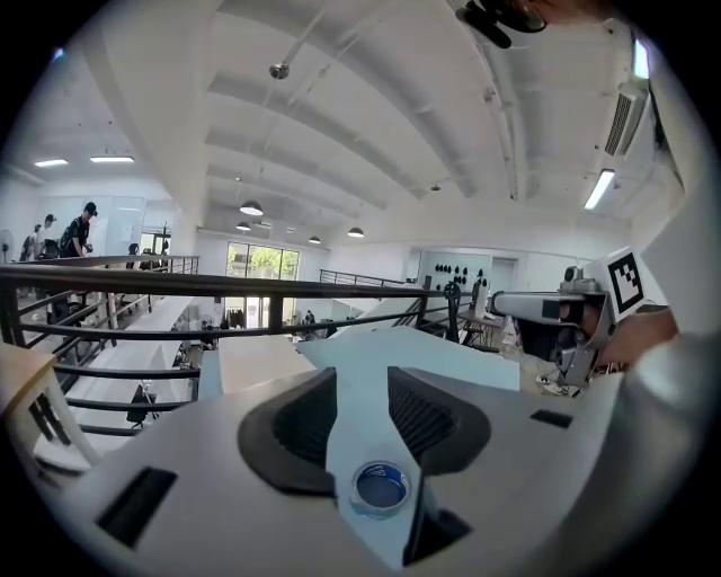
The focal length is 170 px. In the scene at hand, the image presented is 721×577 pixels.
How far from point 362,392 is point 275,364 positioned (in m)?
0.259

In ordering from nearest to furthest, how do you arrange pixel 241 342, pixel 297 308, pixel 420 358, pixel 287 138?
1. pixel 241 342
2. pixel 420 358
3. pixel 287 138
4. pixel 297 308

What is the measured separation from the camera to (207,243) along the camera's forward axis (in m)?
4.977

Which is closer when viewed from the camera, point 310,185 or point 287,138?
point 287,138

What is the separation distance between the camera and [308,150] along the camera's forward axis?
322.5 centimetres

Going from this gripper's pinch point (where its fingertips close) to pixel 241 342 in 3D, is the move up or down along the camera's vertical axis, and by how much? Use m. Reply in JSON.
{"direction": "down", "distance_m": 0.130}

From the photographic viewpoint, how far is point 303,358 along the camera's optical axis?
0.478 m

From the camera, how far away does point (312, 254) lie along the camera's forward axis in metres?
6.405

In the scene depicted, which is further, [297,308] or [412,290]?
[297,308]

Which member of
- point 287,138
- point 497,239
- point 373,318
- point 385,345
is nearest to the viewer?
point 385,345

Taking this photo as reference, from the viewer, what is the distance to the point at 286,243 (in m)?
5.996

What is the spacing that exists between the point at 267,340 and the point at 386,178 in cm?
492.9

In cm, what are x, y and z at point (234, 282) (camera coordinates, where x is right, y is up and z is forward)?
(-48.9, 2.0, 57.1)

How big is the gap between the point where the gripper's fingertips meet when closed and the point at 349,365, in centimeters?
54.1

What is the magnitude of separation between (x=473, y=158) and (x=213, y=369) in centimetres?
448.1

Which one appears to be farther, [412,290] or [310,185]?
[310,185]

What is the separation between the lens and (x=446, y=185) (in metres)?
4.125

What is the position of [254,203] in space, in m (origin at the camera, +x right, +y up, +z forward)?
(-2.274, 1.790, 3.047)

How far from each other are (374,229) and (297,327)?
570.3 centimetres

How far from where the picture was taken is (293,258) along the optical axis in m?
6.362

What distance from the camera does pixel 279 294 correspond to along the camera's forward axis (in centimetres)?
70.2

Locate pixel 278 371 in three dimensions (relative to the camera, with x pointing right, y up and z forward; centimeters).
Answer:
(-21.3, -21.8, 38.9)

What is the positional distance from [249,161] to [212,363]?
16.917ft

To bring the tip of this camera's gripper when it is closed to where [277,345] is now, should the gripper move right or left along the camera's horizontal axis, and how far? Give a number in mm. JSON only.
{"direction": "left", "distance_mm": 292}

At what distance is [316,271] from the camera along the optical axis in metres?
6.459

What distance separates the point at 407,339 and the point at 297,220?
654.8 cm

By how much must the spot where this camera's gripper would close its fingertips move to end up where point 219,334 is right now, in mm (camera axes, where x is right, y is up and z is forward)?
(-572, -132, 437)
